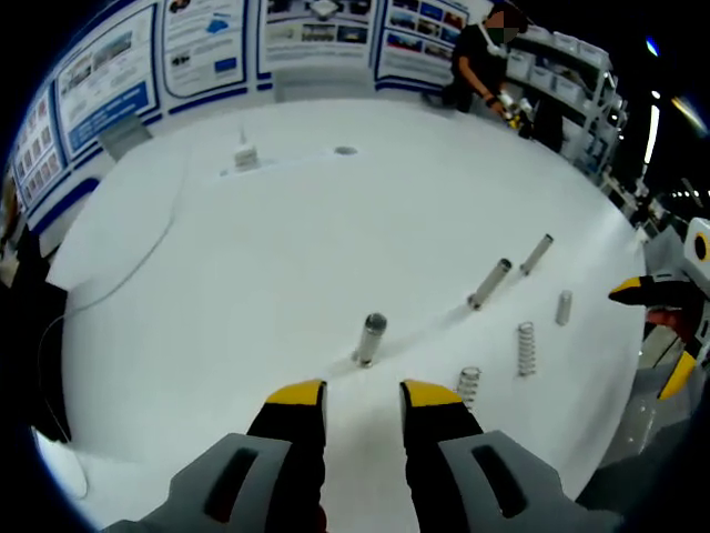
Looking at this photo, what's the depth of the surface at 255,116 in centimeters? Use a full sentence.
Looking through the camera, the surface at 255,116 is about 55.9 cm away.
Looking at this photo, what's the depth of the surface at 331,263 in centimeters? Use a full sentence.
The image puts the surface at 331,263 at a depth of 21.6 cm.
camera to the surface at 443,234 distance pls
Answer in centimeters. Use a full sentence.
From where the picture was taken, the surface at 443,234 is about 25.8 cm away.
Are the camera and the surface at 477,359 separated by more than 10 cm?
Yes.
